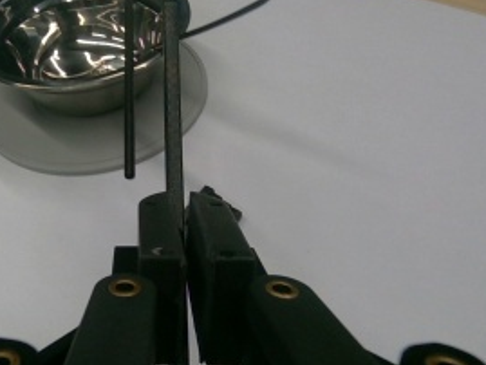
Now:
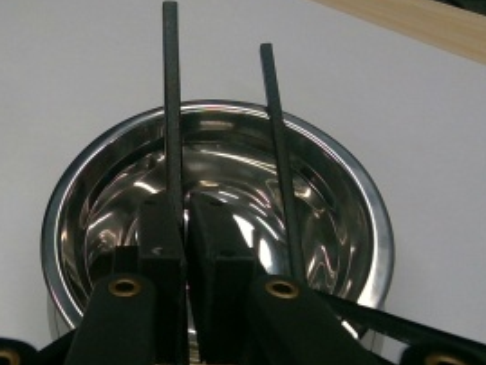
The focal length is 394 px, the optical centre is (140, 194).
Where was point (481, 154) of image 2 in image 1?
[284, 10]
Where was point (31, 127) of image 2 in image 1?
out of view
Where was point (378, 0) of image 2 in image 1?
out of view
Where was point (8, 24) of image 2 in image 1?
out of view
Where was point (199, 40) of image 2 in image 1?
out of view
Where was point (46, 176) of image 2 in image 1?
out of view
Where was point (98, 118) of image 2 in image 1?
hidden
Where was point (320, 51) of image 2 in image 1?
out of view
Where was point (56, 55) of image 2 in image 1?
out of view
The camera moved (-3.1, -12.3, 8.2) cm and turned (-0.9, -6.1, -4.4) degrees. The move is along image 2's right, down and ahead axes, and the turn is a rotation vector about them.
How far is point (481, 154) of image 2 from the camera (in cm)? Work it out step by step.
Match in image 1: (284, 10)
Lens distortion: small
With the camera's turn undone = (284, 10) rotated by (0.9, 6.1, 4.4) degrees = (350, 7)
Parallax in y = 7 - 154 = -147 px
Pixels from centre = 7 - 194 = -187 px
Depth = (focal length * move down - pixels from centre * move ahead) / parallax = (394 * (-12.3) - (-187) * 8.2) / (-147) = (-4846.2 - (-1533.4)) / (-147) = -3312.8 / (-147) = 22.5 cm
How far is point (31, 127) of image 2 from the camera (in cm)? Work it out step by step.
Match in image 1: out of view, so can't triangulate
Depth: about 28.3 cm
